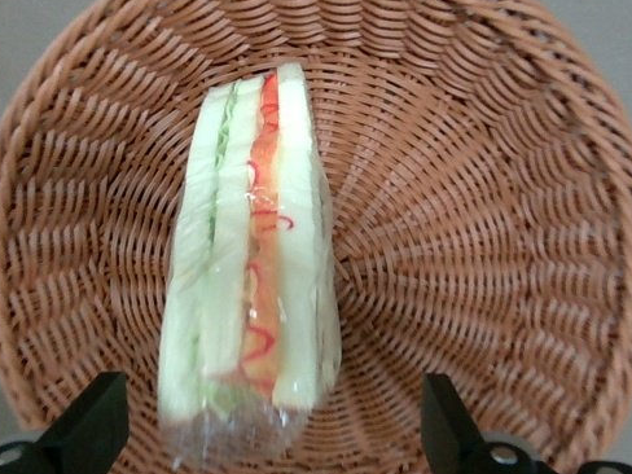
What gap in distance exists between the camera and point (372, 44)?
229mm

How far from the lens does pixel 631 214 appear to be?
200 millimetres

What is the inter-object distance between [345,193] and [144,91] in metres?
0.11

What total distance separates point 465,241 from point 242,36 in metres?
0.14

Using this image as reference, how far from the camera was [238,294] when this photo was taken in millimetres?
152

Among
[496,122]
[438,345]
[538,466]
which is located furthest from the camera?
[438,345]

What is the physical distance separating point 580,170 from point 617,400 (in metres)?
0.10

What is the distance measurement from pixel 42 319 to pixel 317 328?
0.516 feet

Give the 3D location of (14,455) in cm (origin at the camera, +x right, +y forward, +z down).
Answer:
(-6.3, 10.6, 4.6)

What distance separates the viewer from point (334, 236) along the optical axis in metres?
0.25

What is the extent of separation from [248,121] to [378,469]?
190 millimetres

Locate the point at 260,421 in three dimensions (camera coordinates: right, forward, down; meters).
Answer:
(-0.016, 0.145, 0.053)

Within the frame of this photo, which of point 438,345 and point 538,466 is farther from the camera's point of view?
point 438,345

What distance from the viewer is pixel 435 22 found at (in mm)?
208

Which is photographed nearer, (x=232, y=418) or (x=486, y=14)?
(x=232, y=418)

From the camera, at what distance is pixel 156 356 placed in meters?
0.27

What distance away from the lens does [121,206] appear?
25.8cm

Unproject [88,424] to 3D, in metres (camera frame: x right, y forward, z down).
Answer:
(-0.056, 0.124, 0.046)

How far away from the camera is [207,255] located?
160 millimetres

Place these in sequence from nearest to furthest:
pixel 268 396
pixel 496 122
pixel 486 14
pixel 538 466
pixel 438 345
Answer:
pixel 538 466 < pixel 268 396 < pixel 486 14 < pixel 496 122 < pixel 438 345

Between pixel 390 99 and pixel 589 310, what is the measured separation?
13.2 centimetres

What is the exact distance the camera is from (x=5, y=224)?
0.22 meters
